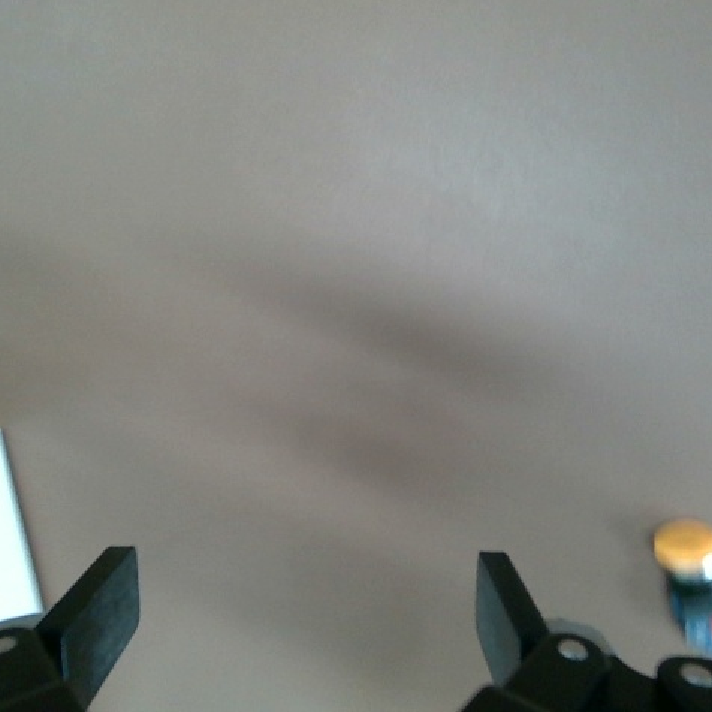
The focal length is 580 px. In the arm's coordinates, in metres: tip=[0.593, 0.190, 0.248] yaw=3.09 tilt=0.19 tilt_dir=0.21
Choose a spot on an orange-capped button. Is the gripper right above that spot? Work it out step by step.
Orange-capped button: pixel (687, 548)
Spot straight below the gripper: (397, 381)
Error right in the picture ≈ 0.192 m
Error up in the picture ≈ -0.104 m
Picture right, in the arm's axes = (cos(yaw), sin(yaw)) = (cos(3.09), sin(3.09)) = (-0.999, 0.052)
Picture up, in the arm's axes = (-sin(yaw), cos(yaw)) = (-0.052, -0.999)
Move = error right × picture right + error up × picture up = 0.192 × (-0.999, 0.052) + (-0.104) × (-0.052, -0.999) = (-0.186, 0.114) m
Goal = tip + move = (0.593, 0.190) + (-0.186, 0.114) = (0.407, 0.304) m
Distance to move = √((-0.186)² + 0.114²) = 0.218 m
Lined up (within 0.02 m)? 0.218 ≥ 0.02, so no
